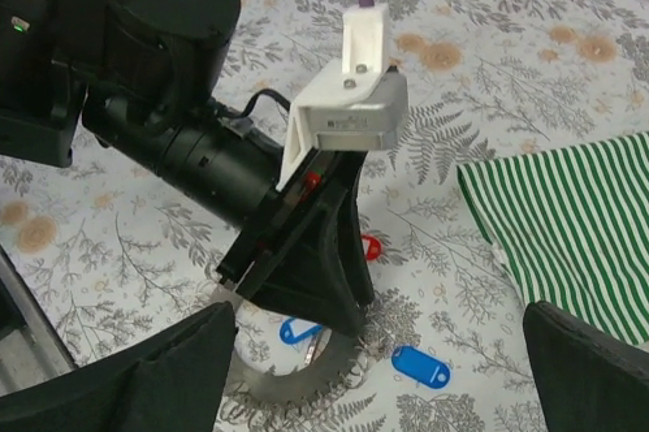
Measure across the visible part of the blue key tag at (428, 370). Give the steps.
True size: about 4.9 cm
Edges: (393, 352), (448, 381)
Apparent size = sqrt((448 - 393)^2 + (381 - 352)^2) = 62 px
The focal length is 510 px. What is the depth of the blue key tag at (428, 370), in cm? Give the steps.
Distance from the camera = focal length * true size / apparent size = 510 * 4.9 / 62 = 40.3 cm
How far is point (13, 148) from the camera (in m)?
0.25
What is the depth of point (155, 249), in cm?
46.9
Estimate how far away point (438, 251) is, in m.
0.45
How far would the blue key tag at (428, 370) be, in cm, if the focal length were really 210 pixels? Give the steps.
Distance from the camera = focal length * true size / apparent size = 210 * 4.9 / 62 = 16.6 cm
